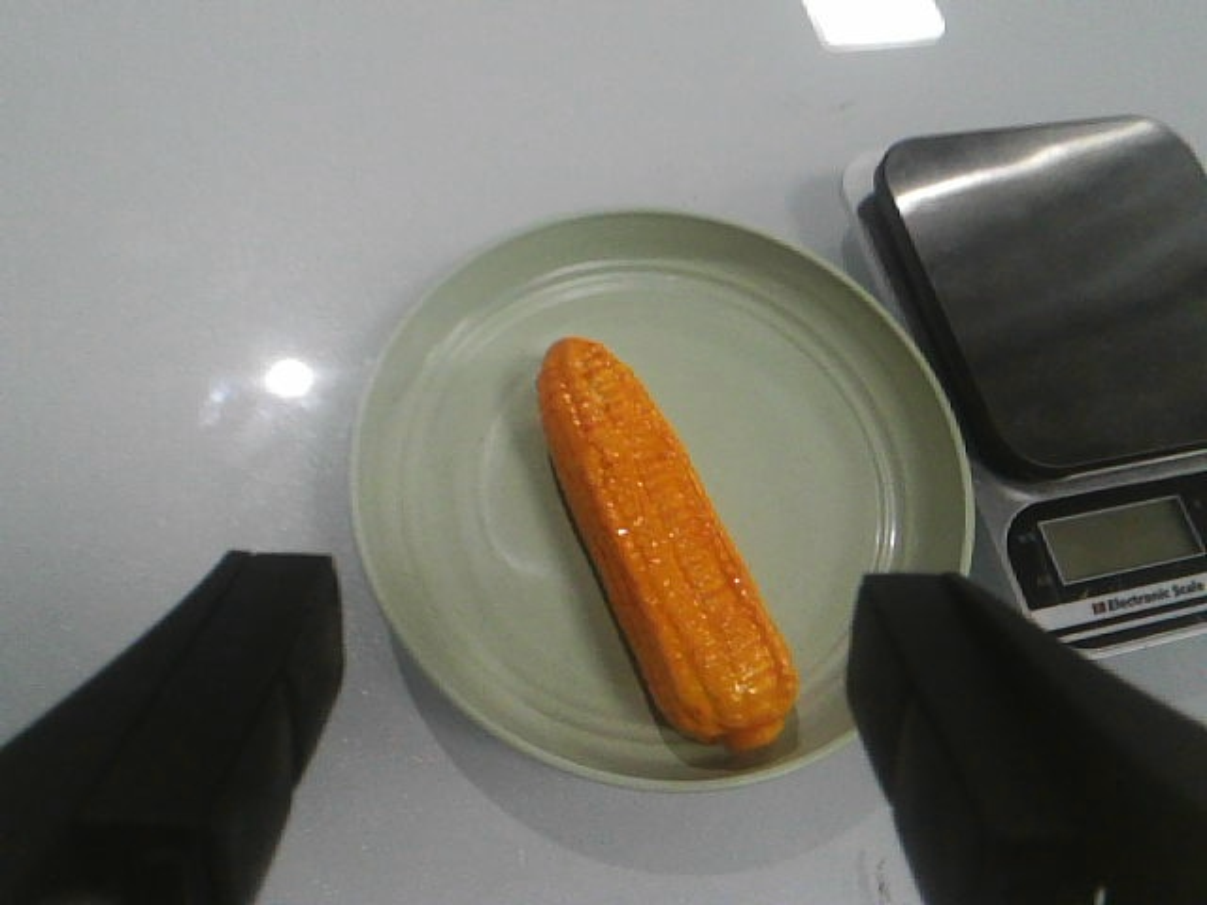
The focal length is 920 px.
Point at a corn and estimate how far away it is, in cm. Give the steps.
Pixel: (661, 538)
Opposite edges: (554, 344), (758, 751)
Span in pixels = sqrt((758 - 554)**2 + (751 - 344)**2) = 455 px
Real span ~ 13.7 cm
Depth = focal length * real span / span in pixels = 920 * 13.7 / 455 = 27.7 cm
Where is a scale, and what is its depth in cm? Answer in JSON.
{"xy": [1057, 304], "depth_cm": 32.9}
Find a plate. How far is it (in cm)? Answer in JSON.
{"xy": [455, 568], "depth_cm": 28.9}
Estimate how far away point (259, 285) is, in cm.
33.6
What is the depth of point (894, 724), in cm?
9.2
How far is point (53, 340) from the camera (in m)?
0.317
